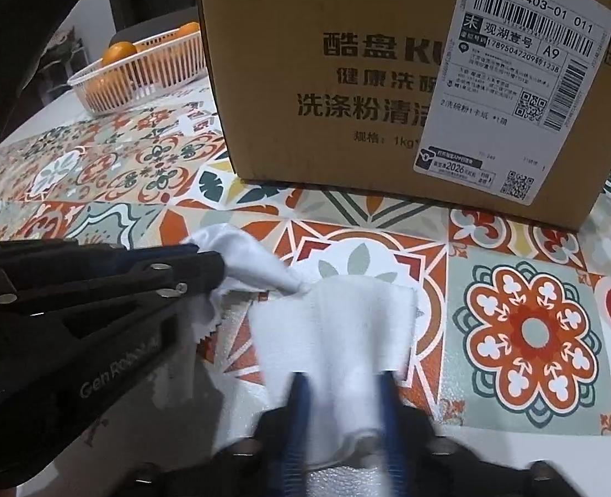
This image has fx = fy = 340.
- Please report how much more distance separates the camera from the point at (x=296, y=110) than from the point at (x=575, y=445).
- 85 mm
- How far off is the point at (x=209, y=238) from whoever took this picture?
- 157 mm
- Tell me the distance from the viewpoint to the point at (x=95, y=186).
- 262 mm
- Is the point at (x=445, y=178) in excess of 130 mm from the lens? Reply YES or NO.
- YES
